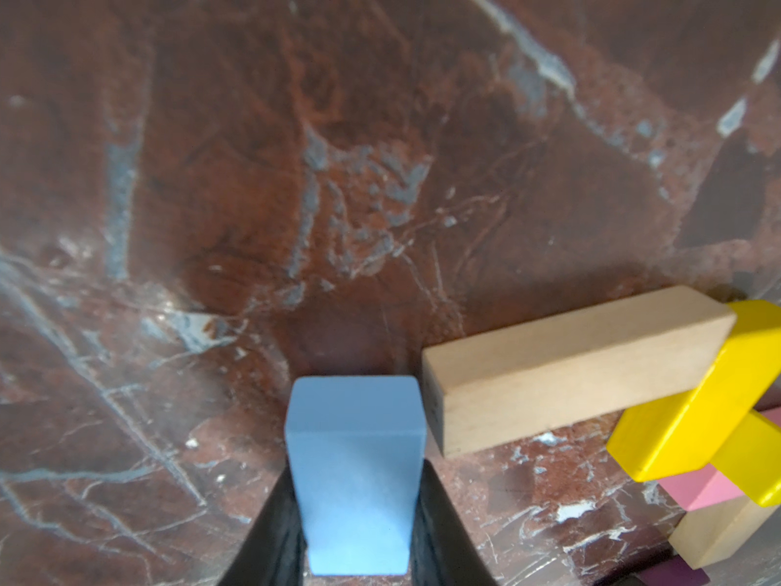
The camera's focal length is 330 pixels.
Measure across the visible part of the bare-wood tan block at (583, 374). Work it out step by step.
Real span ≈ 2.7 cm
Edge pixels: (567, 312), (594, 416)
Span in the image = √((594 - 567)² + (416 - 312)²) = 107 px
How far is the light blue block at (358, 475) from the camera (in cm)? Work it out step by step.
Real span ≈ 2.8 cm
Edge pixels: (293, 475), (420, 475)
Span in the image = 420 - 293 = 127 px
Depth = focal length · real span / span in the image = 330 · 2.8 / 127 = 7.3 cm
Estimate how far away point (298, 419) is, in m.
0.069
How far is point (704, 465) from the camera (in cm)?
11.6
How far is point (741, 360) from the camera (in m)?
0.089
